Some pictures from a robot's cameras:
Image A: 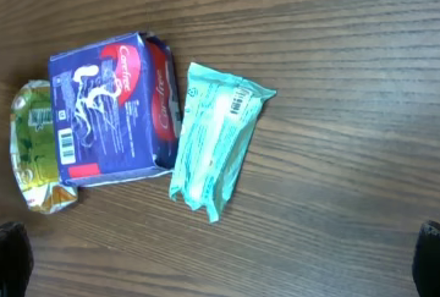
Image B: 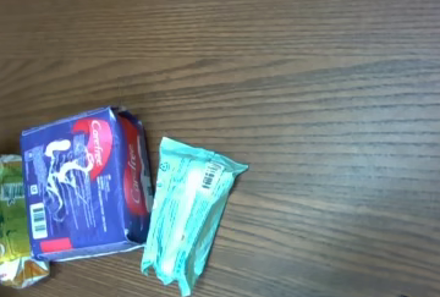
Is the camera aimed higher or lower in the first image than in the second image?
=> lower
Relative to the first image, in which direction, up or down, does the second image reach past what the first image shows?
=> up
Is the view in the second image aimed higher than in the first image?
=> yes
